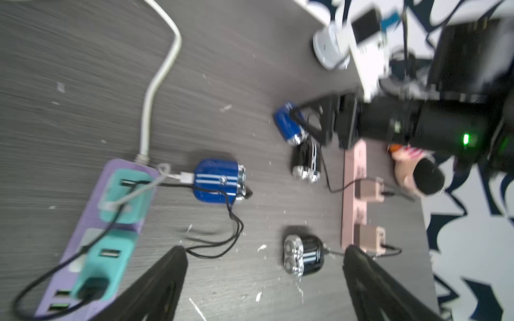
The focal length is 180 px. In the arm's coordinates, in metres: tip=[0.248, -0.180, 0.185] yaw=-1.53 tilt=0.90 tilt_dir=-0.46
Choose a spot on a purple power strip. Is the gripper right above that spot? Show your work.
Purple power strip: pixel (63, 281)
Going straight down, the gripper lands at: (194, 229)
Error right in the image ≈ -0.107 m
Error up in the image ≈ -0.032 m
Image right, in the arm's axes = (cos(yaw), sin(yaw)) = (cos(-1.53), sin(-1.53)) = (0.041, -0.999)
Image up, in the arm's axes = (-sin(yaw), cos(yaw)) = (0.999, 0.041)
Move = error right × image right + error up × image up = -0.107 × (0.041, -0.999) + (-0.032) × (0.999, 0.041) = (-0.036, 0.106) m
Target = tip + move = (0.248, -0.180) + (-0.036, 0.106) = (0.212, -0.074) m
Length of the move = √((-0.036)² + 0.106²) = 0.112 m
Lined up (within 0.02 m)? 0.112 ≥ 0.02, so no
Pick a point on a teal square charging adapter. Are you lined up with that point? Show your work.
Teal square charging adapter: pixel (108, 258)
Going straight down, the gripper lands at: (194, 229)
Error right in the image ≈ -0.080 m
Error up in the image ≈ -0.016 m
Image right, in the arm's axes = (cos(yaw), sin(yaw)) = (cos(-1.53), sin(-1.53)) = (0.041, -0.999)
Image up, in the arm's axes = (-sin(yaw), cos(yaw)) = (0.999, 0.041)
Move = error right × image right + error up × image up = -0.080 × (0.041, -0.999) + (-0.016) × (0.999, 0.041) = (-0.019, 0.079) m
Target = tip + move = (0.248, -0.180) + (-0.019, 0.079) = (0.229, -0.101) m
Length of the move = √((-0.019)² + 0.079²) = 0.081 m
Lined up (within 0.02 m)? 0.081 ≥ 0.02, so no
